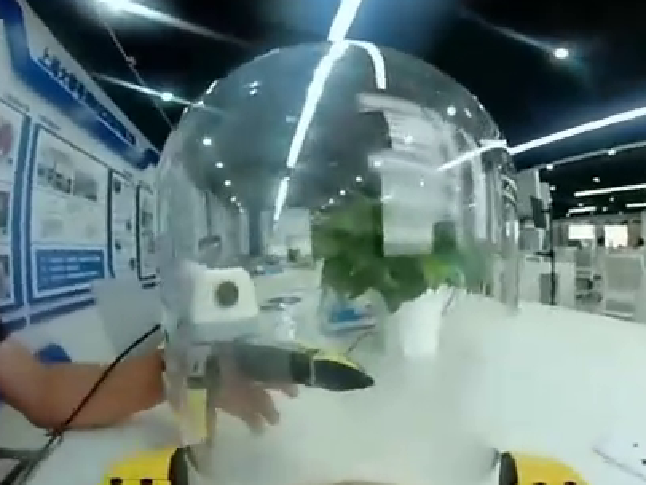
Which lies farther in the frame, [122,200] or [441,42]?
[122,200]

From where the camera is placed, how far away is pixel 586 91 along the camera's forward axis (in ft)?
8.23

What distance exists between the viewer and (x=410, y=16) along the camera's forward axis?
7.438 ft

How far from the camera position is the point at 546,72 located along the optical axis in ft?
8.20

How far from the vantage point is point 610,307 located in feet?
6.47

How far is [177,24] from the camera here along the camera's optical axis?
2.24 m

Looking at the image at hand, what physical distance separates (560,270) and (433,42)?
290.9 cm

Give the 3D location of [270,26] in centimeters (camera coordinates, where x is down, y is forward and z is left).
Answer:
(-185.1, 241.3, 46.6)

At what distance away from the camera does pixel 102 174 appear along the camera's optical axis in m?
2.52

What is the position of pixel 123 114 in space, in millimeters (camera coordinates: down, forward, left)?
(-1413, 2907, 2076)

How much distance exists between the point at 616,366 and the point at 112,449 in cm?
75.0

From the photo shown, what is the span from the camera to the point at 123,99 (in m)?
2.82

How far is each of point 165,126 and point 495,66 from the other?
390.9 centimetres

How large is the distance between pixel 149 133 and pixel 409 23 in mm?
3133

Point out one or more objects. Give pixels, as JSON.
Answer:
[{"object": "white pot", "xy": [418, 327]}]

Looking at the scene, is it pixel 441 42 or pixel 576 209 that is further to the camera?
pixel 576 209

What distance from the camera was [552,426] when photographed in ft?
0.87

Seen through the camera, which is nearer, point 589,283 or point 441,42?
point 441,42
